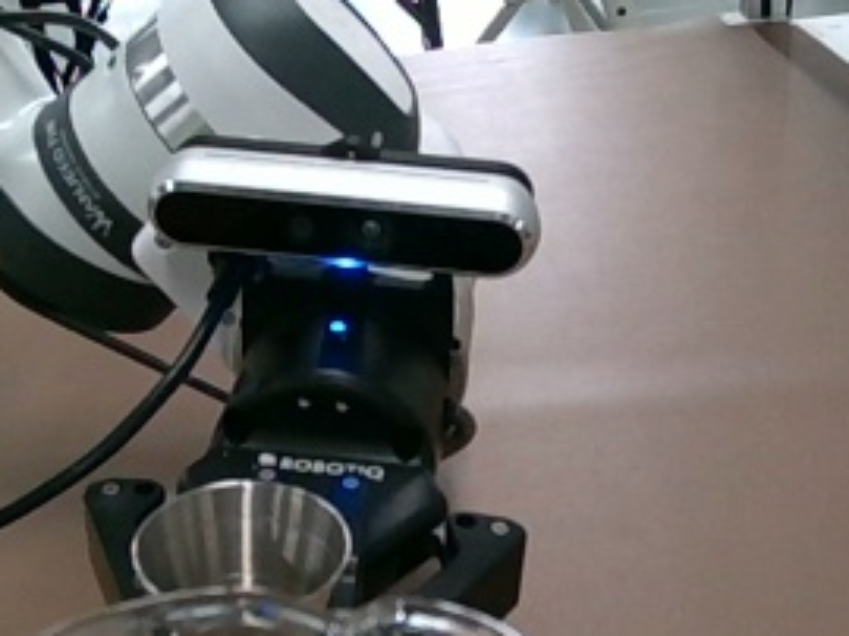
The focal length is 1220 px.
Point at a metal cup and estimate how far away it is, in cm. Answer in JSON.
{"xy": [271, 539], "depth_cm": 24.5}
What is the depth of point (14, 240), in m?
0.44
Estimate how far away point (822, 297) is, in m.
0.67
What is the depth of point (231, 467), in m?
0.28
